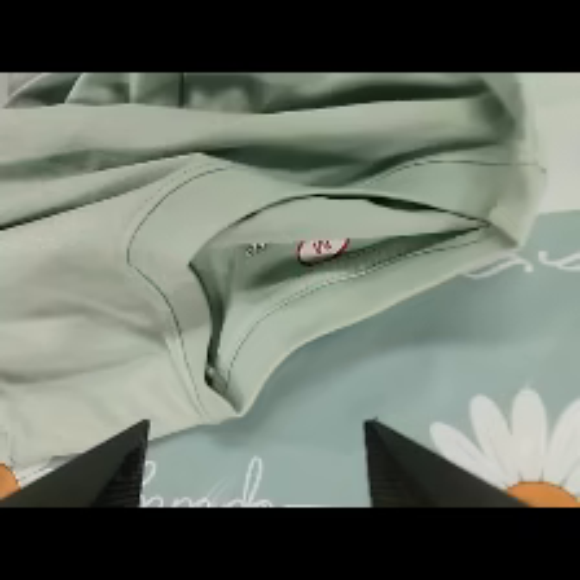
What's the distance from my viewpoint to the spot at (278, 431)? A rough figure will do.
Roughly 0.30 meters
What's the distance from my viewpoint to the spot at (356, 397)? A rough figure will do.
Roughly 0.29 meters
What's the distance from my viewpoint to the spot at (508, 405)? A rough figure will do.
Roughly 0.26 meters
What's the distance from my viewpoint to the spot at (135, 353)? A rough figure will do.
Roughly 0.32 meters
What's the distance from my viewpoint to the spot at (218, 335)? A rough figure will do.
Roughly 0.29 meters
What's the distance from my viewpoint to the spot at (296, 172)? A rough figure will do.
Roughly 0.27 meters
